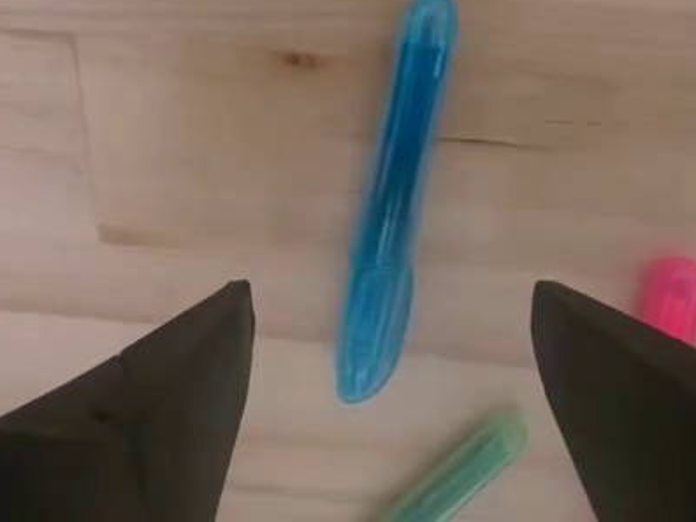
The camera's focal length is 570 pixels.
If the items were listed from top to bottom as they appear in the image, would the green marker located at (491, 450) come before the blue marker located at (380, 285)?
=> no
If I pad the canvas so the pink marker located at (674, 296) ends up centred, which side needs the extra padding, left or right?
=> right
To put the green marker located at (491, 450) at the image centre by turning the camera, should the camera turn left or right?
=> right
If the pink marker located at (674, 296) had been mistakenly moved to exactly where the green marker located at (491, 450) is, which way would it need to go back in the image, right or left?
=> right
